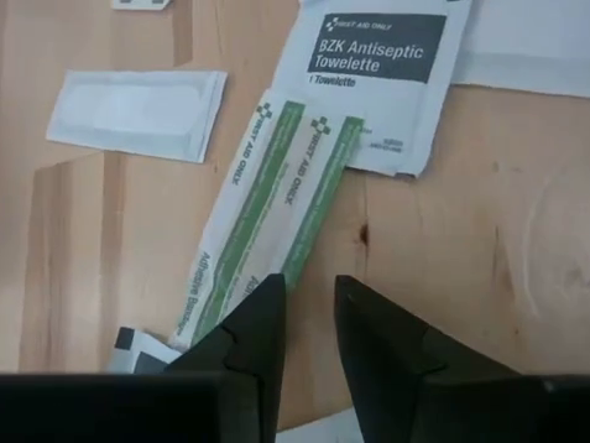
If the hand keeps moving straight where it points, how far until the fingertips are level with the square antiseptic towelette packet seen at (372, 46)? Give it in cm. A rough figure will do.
3 cm.

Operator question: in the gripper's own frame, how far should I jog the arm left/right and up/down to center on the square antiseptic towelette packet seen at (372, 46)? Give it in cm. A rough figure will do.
Move the gripper 2 cm right and 6 cm up.

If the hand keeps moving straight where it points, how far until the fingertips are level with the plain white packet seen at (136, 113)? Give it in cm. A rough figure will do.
6 cm.

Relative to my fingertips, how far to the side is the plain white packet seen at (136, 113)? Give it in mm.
63 mm left or so.

